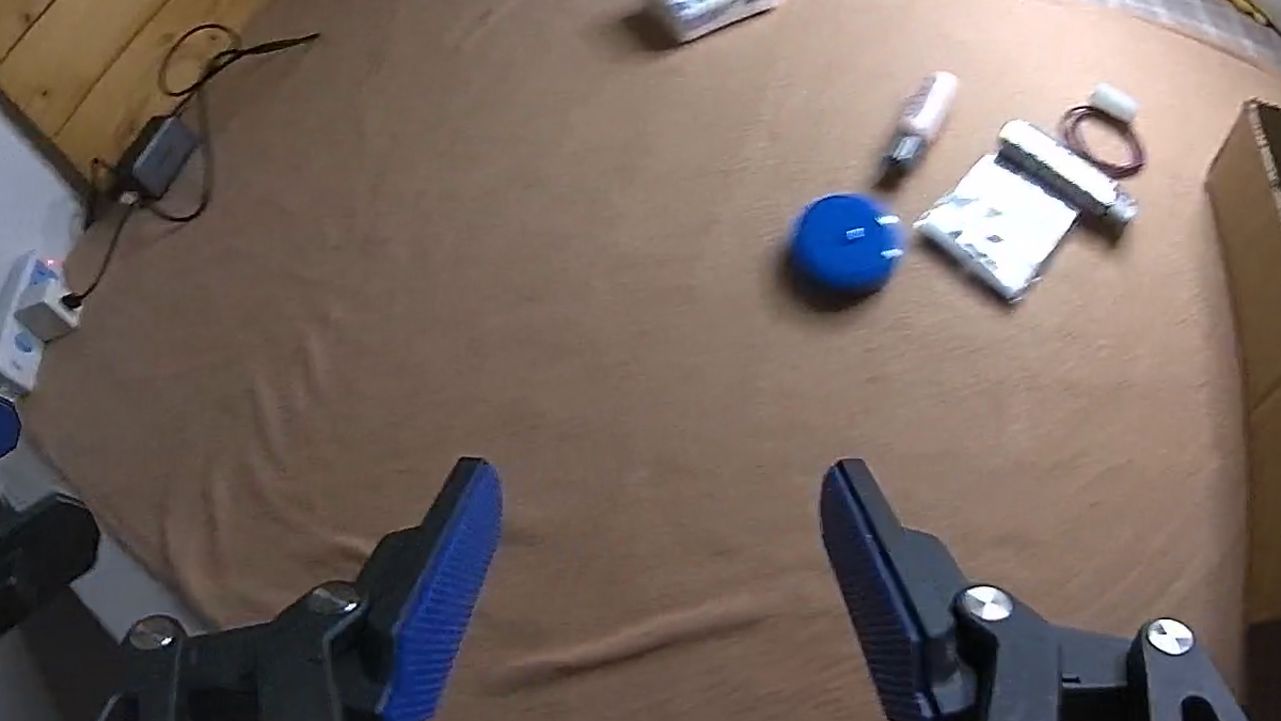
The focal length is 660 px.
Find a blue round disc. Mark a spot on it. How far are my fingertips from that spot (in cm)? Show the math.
Where the fingertips would meet: at (662, 480), depth ≈ 12.9 cm
Blue round disc: at (847, 241), depth ≈ 28.5 cm
Ahead = object depth - fingertip depth = 28.5 - 12.9 = 15.6 cm
Right of the fingertips ≈ 8.4 cm
Down from the fingertips ≈ -6.2 cm
Straight-line distance = sqrt(ahead^2 + right^2 + down^2) = sqrt(15.6^2 + 8.4^2 + (-6.2)^2) = 18.8 cm
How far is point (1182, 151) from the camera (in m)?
0.294
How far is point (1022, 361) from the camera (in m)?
0.256
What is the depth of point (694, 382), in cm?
27.8
